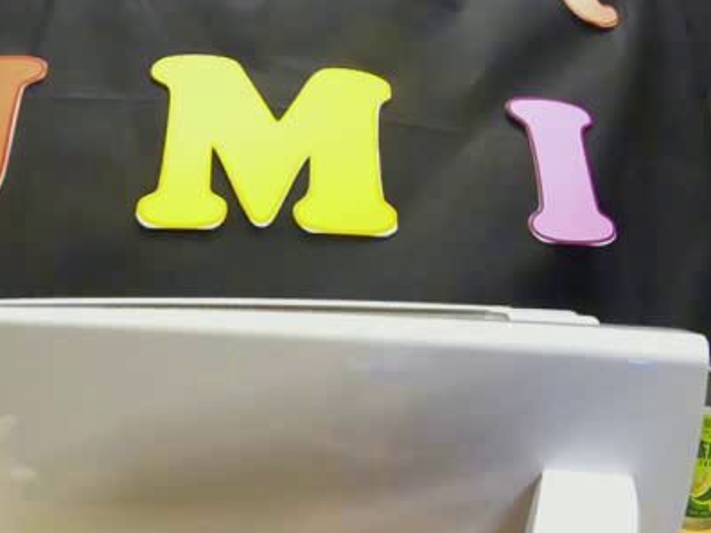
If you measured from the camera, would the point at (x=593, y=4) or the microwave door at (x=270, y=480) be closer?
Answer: the microwave door at (x=270, y=480)
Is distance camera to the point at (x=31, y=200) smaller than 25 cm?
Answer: no
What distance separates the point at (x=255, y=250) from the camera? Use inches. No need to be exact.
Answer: 28 in
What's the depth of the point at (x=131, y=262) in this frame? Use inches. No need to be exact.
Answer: 25 in
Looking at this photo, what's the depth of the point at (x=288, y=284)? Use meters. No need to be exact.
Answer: 0.71 m
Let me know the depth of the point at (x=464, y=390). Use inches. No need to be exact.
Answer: 5 in
